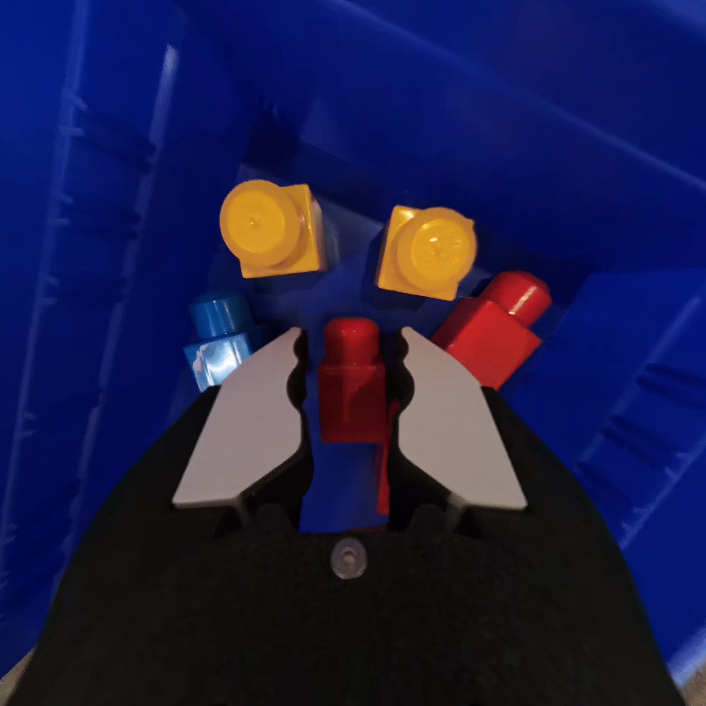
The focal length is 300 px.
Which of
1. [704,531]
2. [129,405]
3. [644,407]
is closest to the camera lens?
[704,531]

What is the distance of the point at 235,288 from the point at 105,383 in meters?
0.071

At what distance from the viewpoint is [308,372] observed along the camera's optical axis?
16.9cm

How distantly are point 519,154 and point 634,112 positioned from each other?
0.028 meters

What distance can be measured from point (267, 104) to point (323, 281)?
0.075 metres

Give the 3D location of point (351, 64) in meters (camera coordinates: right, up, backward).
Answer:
(0.000, 0.080, -0.082)

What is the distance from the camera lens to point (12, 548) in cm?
11.1

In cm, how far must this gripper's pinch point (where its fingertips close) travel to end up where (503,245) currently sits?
8.7

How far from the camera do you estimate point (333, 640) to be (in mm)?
41

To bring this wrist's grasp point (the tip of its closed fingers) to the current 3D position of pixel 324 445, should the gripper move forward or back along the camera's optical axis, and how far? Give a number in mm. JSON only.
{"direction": "forward", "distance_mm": 37}

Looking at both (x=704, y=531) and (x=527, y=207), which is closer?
(x=704, y=531)

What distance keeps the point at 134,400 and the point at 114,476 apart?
46 mm

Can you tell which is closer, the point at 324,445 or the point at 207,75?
the point at 207,75

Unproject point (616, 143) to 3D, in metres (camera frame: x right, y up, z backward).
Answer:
(0.065, 0.051, -0.073)

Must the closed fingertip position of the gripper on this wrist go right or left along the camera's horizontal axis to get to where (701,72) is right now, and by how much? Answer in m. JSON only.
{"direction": "right", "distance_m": 0.063}

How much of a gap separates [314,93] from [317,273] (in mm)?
72

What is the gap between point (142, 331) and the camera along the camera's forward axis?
0.128 metres

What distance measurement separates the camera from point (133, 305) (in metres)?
0.117

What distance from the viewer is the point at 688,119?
0.202ft

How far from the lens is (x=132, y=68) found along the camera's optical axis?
8.3 centimetres

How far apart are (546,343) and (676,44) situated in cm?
12.9

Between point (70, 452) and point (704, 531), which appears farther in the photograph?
point (70, 452)

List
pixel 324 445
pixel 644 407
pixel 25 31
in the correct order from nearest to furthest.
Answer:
pixel 25 31 → pixel 644 407 → pixel 324 445

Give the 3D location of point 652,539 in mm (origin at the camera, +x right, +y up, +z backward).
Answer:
(95, -59, -94)

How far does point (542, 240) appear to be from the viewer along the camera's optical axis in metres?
0.131

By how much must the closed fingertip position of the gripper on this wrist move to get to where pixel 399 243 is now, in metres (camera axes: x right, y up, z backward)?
(0.016, 0.027, 0.043)

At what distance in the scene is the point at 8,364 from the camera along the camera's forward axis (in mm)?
85
